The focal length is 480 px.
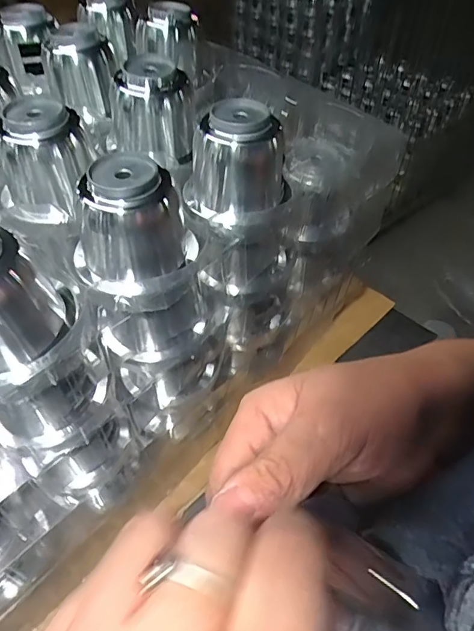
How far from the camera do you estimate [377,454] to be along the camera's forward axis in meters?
0.173

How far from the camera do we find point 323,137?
1.675 ft

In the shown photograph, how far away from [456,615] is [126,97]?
41.4 cm

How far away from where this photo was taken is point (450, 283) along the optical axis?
101.3 centimetres

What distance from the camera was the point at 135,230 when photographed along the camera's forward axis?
0.321 meters

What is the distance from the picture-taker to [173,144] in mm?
438

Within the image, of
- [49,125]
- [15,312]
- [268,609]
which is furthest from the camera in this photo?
[49,125]

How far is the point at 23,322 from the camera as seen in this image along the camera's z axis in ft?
0.954

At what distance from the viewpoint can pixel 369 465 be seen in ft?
0.567

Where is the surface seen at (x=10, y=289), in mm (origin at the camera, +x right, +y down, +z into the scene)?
(-130, -15, 276)

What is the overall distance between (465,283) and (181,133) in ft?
2.618

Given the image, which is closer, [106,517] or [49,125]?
[49,125]

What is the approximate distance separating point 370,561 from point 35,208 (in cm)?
34.6

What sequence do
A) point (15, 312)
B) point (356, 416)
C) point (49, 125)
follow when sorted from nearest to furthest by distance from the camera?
1. point (356, 416)
2. point (15, 312)
3. point (49, 125)

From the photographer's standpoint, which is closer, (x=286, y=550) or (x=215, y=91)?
(x=286, y=550)

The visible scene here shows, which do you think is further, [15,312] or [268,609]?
[15,312]

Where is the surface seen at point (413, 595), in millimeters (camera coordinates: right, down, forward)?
(60, 95, 163)

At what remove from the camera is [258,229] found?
0.379 m

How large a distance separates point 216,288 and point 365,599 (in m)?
0.308

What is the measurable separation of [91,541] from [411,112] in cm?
224.0

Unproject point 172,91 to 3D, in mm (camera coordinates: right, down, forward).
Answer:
(-56, -193, 412)

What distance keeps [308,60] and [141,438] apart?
2.652 metres

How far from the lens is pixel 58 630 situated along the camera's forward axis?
11.2cm
